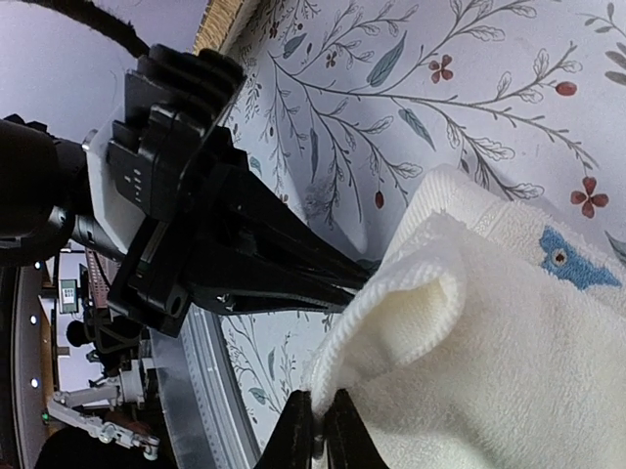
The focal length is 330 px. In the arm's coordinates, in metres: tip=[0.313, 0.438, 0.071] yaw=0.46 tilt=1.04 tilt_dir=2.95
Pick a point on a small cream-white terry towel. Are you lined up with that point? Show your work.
Small cream-white terry towel: at (476, 354)
Where the gripper would land if lowered vertically: (361, 389)
Error right in the picture ≈ 0.033 m
Error up in the picture ≈ 0.013 m
Picture right, in the arm's axes = (cos(yaw), sin(yaw)) = (cos(0.46), sin(0.46)) = (0.896, 0.444)
Picture up, in the arm's axes = (-sin(yaw), cos(yaw)) = (-0.444, 0.896)
Move = error right * picture right + error up * picture up = 0.033 * (0.896, 0.444) + 0.013 * (-0.444, 0.896) = (0.024, 0.026) m
Goal = tip + move = (0.313, 0.438) + (0.024, 0.026) = (0.337, 0.464) m
Distance to move = sqrt(0.024^2 + 0.026^2) = 0.035 m
Lined up (within 0.02 m)? 0.035 >= 0.02, so no
